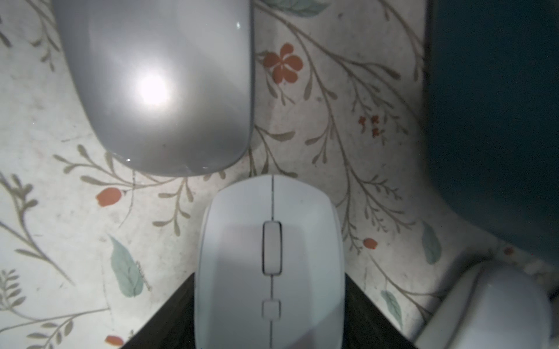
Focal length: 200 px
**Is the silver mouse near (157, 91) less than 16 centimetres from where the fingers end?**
yep

